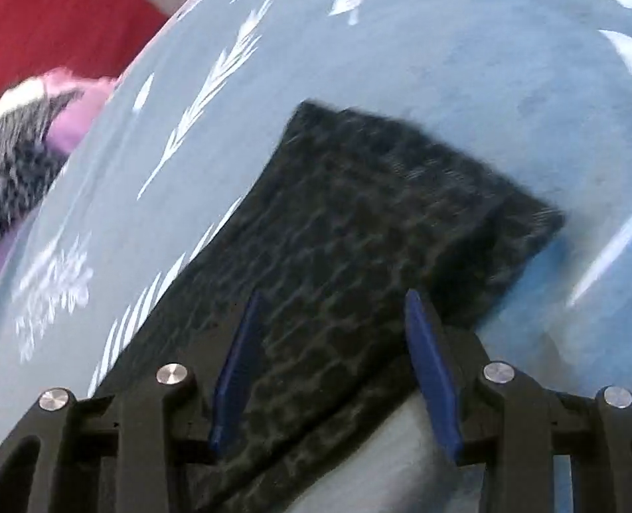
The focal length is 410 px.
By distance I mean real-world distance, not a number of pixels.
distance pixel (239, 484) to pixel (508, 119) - 16.9 centimetres
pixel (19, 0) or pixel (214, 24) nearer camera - pixel (214, 24)
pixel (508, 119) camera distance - 13.5 centimetres
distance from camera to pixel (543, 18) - 13.8 centimetres
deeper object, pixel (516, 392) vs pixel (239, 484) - pixel (239, 484)
